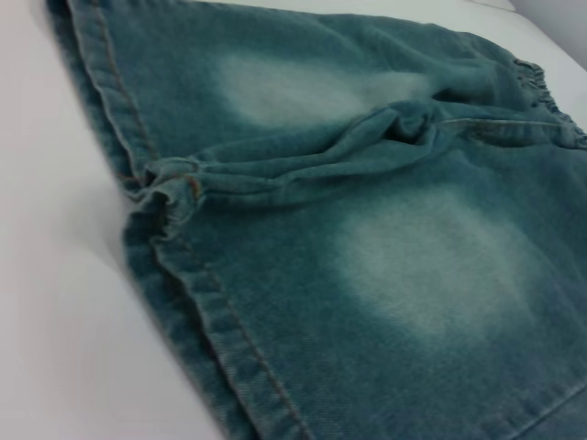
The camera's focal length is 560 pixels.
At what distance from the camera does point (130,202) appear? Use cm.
~24.8 centimetres.
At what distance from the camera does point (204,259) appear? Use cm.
~24.0 centimetres.
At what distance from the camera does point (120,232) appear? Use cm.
~23.5 centimetres.
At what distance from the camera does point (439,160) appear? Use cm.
~39.1 centimetres.
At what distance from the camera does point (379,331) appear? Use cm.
~26.3 centimetres.
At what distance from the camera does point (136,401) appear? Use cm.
~19.1 centimetres.
